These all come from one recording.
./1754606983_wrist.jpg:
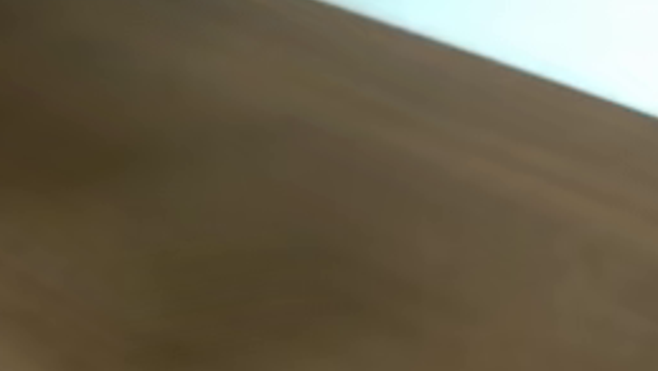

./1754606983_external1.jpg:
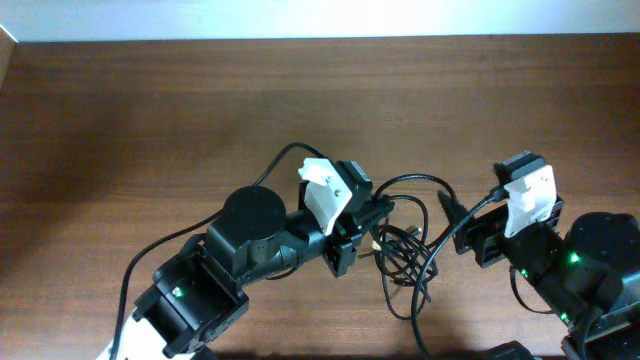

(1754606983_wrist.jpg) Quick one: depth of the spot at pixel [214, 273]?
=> Around 58.9 centimeters.
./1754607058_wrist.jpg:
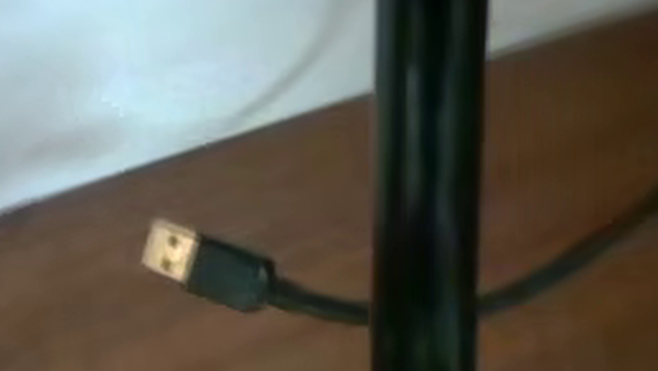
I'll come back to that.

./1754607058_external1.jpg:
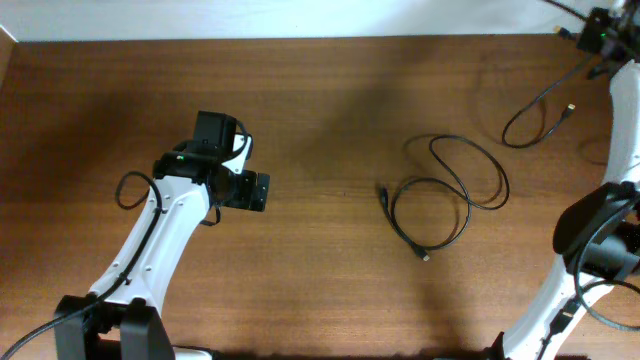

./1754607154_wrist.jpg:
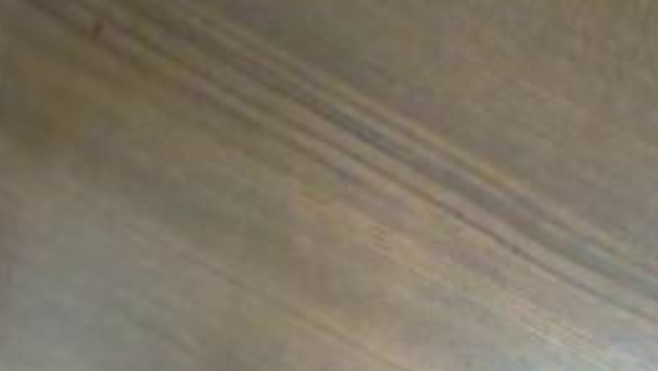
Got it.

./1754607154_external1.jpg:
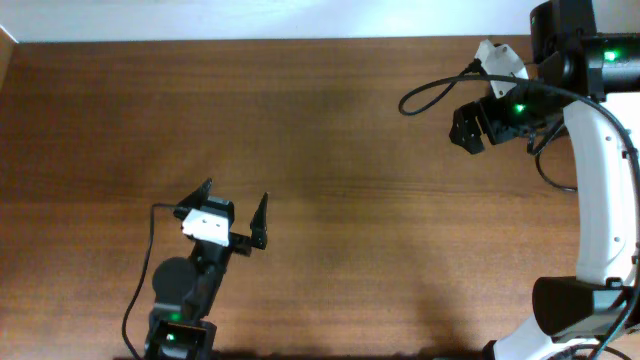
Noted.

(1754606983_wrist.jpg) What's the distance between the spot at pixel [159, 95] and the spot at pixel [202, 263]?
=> Around 19.4 centimeters.
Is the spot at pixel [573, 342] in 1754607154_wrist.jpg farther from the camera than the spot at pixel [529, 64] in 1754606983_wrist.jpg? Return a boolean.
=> False
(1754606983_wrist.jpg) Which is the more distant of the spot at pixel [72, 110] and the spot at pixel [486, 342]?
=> The spot at pixel [72, 110].
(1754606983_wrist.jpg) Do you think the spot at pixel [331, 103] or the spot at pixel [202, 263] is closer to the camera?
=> The spot at pixel [202, 263].
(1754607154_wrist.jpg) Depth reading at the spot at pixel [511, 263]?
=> Around 36.2 centimeters.
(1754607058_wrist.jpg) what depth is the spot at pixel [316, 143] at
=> Around 40.5 centimeters.
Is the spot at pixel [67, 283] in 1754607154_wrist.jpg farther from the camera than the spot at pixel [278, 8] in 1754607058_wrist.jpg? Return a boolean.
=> True
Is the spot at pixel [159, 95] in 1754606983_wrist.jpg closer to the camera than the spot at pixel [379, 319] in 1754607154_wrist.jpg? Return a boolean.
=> False
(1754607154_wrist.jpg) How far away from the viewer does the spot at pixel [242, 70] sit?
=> Around 38.2 centimeters.
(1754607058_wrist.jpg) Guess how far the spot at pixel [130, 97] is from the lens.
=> Around 35.8 centimeters.
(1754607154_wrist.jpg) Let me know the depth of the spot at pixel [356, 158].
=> Around 37.4 centimeters.
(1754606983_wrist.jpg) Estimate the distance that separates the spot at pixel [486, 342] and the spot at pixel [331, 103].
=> Around 26.6 centimeters.
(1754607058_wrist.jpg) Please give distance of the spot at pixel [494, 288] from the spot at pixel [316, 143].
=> Around 11.1 centimeters.
